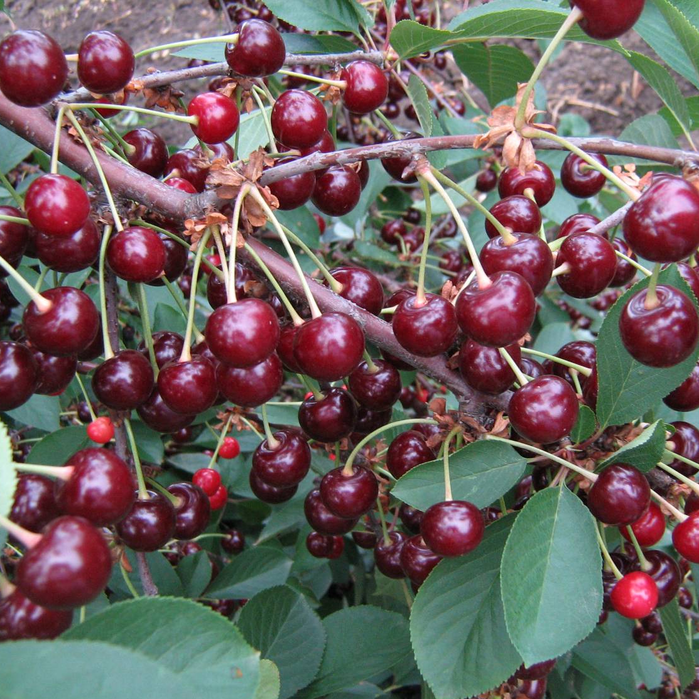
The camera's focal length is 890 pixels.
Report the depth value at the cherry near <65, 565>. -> Somewhere near 17.8 cm.
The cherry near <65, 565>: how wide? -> About 1.9 cm, judging by the image.
